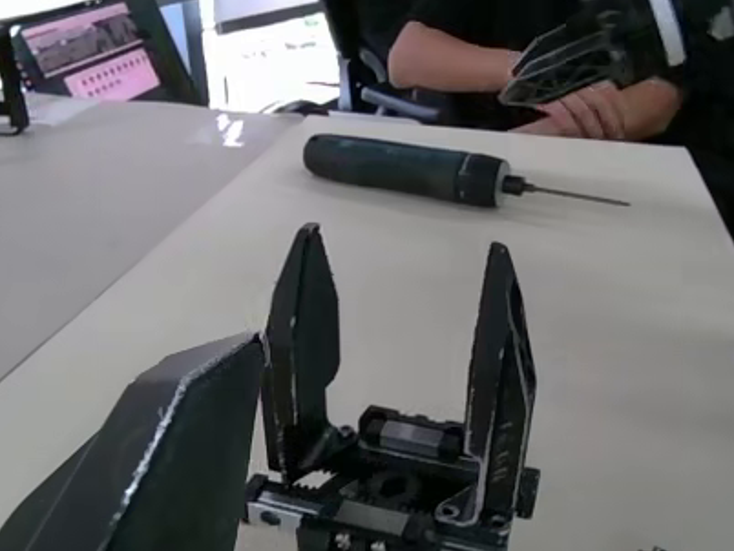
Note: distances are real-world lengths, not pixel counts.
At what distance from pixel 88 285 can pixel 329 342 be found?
0.943ft

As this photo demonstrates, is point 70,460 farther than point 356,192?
No

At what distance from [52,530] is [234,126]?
707mm

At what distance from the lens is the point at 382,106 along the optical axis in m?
1.195

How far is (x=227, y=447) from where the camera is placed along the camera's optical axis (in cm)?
8.6

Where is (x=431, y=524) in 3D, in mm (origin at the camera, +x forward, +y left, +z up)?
(194, -18, -68)

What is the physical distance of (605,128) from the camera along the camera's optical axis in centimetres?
85.9

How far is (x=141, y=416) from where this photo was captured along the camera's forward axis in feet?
0.242

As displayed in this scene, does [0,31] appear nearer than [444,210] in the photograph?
No

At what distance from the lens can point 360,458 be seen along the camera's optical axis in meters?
0.221

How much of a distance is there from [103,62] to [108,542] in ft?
3.584

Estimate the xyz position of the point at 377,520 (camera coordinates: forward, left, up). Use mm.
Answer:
(193, -3, -66)

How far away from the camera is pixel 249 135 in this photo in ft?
2.354

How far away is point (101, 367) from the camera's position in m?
0.371

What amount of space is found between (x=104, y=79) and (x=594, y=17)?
803 mm

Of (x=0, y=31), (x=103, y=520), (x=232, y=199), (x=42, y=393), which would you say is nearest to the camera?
(x=103, y=520)

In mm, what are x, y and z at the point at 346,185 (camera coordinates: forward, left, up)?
(599, 16, 74)

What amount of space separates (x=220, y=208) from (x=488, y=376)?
40.9 cm

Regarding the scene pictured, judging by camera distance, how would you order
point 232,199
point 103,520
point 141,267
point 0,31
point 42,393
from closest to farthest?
1. point 103,520
2. point 42,393
3. point 141,267
4. point 232,199
5. point 0,31

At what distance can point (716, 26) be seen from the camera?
0.418 metres

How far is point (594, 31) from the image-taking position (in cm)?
42.4

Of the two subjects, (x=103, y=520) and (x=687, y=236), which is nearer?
(x=103, y=520)

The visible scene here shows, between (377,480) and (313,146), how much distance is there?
438 mm
